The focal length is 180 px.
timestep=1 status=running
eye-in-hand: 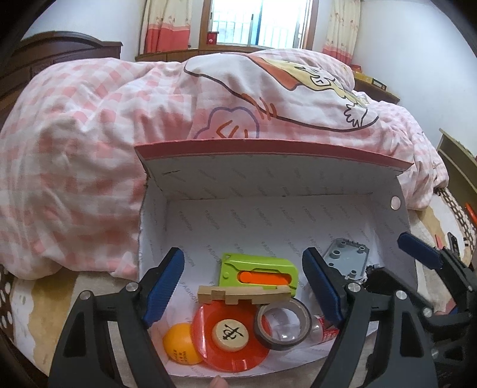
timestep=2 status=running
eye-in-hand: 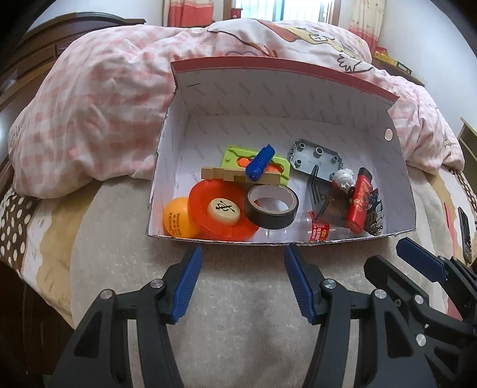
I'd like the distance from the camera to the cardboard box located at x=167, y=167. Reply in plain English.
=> That's 17.2 cm.
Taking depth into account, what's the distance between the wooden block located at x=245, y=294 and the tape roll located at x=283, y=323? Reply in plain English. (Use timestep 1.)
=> The distance is about 6.0 cm.
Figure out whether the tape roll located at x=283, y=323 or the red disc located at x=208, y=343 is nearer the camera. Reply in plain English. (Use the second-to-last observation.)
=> Going with the red disc.
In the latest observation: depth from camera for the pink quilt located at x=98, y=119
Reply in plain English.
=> Depth: 16.4 cm.
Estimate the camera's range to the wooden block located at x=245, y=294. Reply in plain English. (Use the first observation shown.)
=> 13.2 cm from the camera.
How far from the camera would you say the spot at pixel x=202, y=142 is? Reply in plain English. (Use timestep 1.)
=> The depth is 10.9 cm.
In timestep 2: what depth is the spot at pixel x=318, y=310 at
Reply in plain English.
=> Its depth is about 6.2 cm.
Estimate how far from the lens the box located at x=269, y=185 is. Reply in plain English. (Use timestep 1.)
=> Depth: 17.8 cm.
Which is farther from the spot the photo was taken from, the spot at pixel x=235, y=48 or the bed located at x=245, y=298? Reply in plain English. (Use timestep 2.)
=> It would be the spot at pixel x=235, y=48.
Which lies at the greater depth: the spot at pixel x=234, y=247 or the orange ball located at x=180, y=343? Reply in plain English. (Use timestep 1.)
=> The farther one is the spot at pixel x=234, y=247.
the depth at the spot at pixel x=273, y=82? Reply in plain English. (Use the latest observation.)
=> I'd estimate 17.0 cm.
